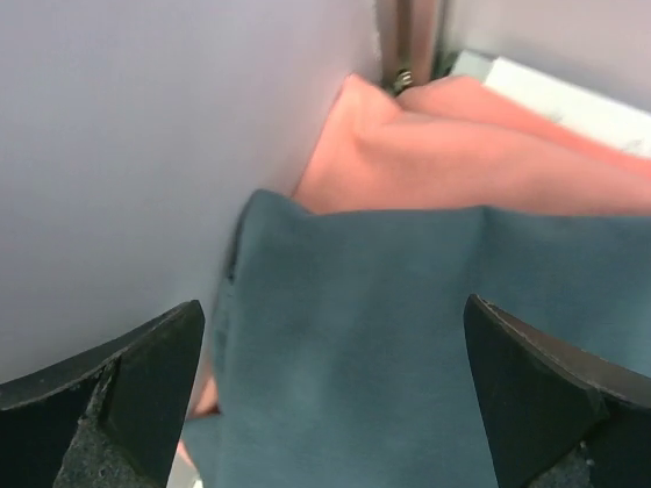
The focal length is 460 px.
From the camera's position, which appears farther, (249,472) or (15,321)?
(249,472)

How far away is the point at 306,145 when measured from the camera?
0.691ft

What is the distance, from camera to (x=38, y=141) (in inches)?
3.55

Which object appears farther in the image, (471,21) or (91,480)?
(471,21)

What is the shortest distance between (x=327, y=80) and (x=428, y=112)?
0.065 m

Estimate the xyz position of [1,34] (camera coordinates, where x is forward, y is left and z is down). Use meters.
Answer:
(0.076, 0.053, -0.034)

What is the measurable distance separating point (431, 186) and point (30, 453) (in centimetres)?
18.1

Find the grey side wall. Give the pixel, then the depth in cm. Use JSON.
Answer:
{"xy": [98, 149], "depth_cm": 10.5}

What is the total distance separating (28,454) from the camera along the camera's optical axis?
66mm

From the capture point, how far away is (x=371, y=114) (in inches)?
8.72

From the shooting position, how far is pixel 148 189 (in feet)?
0.419

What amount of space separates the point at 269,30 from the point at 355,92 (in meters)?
0.085

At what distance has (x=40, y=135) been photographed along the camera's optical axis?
90mm

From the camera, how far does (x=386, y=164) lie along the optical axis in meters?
0.216

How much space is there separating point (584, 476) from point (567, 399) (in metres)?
0.013

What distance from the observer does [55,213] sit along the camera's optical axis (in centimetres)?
10.2

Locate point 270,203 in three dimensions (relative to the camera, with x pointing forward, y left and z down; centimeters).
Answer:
(19.4, 2.3, -1.7)

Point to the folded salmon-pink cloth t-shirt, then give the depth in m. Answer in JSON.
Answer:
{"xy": [481, 149], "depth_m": 0.211}

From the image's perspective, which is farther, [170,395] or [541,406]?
[170,395]
